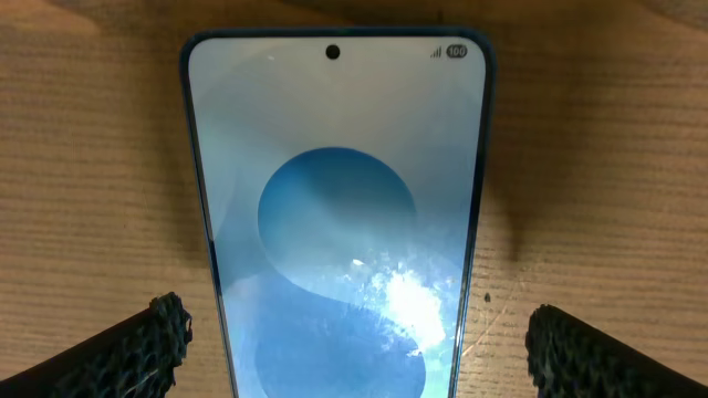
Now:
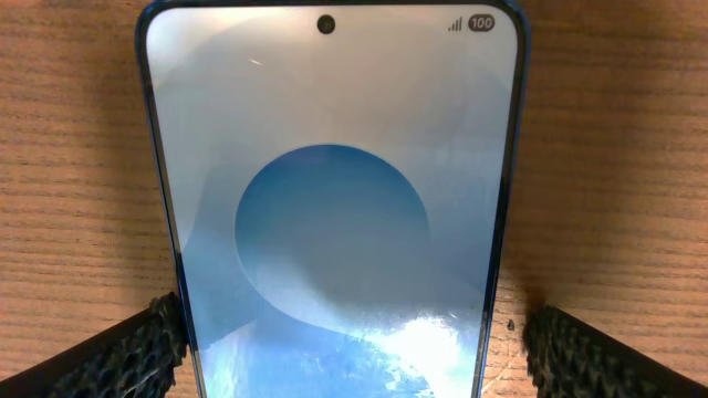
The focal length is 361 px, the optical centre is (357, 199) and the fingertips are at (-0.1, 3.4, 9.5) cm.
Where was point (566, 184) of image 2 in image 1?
[532, 179]
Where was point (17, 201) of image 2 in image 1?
[75, 193]
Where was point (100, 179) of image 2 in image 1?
[144, 175]
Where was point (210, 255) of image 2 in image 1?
[238, 241]
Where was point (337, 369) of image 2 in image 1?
[341, 332]
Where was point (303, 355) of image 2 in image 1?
[312, 320]
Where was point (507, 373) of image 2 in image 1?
[485, 338]
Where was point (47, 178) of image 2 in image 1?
[100, 174]
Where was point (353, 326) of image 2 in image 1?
[354, 296]
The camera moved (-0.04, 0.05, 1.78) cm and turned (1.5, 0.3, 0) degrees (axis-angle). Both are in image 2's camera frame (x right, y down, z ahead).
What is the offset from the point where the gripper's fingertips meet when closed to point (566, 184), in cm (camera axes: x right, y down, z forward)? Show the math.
Same point in image 1: (532, 179)
Lens distortion: small
With the camera's turn undone = (532, 179) rotated by (-1.5, -0.3, 0) degrees = (529, 189)
Parallax in x = 529 - 566 = -37 px
Pixels from centre = 529 - 357 = 172 px
Depth = (focal length * move right - pixels from centre * move ahead) / parallax = (361 * (-0.04) - 172 * 1.78) / (-37) = (-14.44 - 306.16) / (-37) = -320.6 / (-37) = 8.7 cm
Right of the camera = (x - centre x) * depth / focal length = (566 - 357) * 8.7 / 361 = 5.0 cm
Down from the camera = (y - centre y) * depth / focal length = (184 - 199) * 8.7 / 361 = -0.4 cm
Offset = (right, down, depth) - fingertips = (5.0, -0.4, 8.7) - (-0.1, 3.4, 9.5) = (5.1, -3.8, -0.8) cm
Would closing now pinch that exact spot? no
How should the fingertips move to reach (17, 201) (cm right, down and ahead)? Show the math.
Same point in image 1: (75, 193)
Lens distortion: small
With the camera's turn undone = (75, 193) rotated by (-1.5, -0.3, 0) degrees = (72, 202)
Parallax in x = 72 - 17 = 55 px
Pixels from centre = 72 - 357 = -285 px
Depth = (focal length * move right - pixels from centre * move ahead) / parallax = (361 * (-0.04) - (-285) * 1.78) / 55 = (-14.44 - (-507.3)) / 55 = 492.86 / 55 = 9.0 cm
Right of the camera ≈ -8.6 cm
Down from the camera ≈ 0.1 cm
Offset = (right, down, depth) - fingertips = (-8.6, 0.1, 9.0) - (-0.1, 3.4, 9.5) = (-8.5, -3.3, -0.5) cm
Would closing now pinch that exact spot? no
